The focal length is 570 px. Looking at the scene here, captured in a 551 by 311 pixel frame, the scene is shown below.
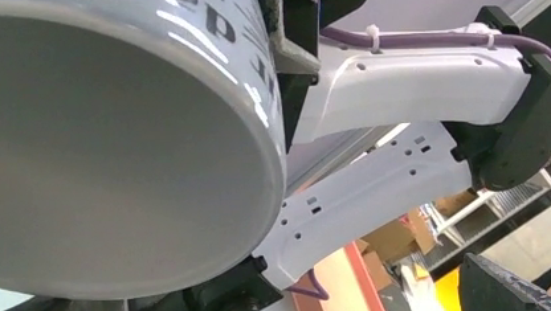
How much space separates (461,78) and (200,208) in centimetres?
31.8

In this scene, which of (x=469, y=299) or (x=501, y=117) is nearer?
(x=469, y=299)

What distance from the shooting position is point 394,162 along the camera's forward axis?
477 millimetres

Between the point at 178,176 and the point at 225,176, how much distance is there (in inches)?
0.44

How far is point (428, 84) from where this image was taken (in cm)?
37.7

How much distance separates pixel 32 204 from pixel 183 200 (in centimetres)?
2.8

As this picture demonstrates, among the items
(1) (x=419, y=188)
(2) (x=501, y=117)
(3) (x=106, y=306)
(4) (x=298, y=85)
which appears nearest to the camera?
(3) (x=106, y=306)

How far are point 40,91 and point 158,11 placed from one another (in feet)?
0.152

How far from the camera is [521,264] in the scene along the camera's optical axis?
4298 mm

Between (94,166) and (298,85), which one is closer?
(94,166)

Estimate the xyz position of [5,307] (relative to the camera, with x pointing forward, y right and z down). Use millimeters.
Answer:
(453, -214, 122)

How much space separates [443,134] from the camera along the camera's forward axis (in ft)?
1.529

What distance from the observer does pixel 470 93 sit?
1.297ft

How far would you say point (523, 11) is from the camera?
0.814 meters

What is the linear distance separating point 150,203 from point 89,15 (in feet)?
0.147

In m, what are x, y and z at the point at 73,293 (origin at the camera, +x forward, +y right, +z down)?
(0.103, -0.037, 0.025)

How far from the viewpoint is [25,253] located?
0.103 meters

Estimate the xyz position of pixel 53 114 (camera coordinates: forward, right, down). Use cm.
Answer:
(11.2, -4.3, -0.8)

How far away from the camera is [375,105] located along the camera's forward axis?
36.9cm

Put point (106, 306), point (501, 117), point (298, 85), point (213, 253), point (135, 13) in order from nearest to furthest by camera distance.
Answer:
point (135, 13) → point (213, 253) → point (106, 306) → point (298, 85) → point (501, 117)

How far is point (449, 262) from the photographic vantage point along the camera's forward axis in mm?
4195

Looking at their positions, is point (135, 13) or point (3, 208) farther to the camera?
point (3, 208)
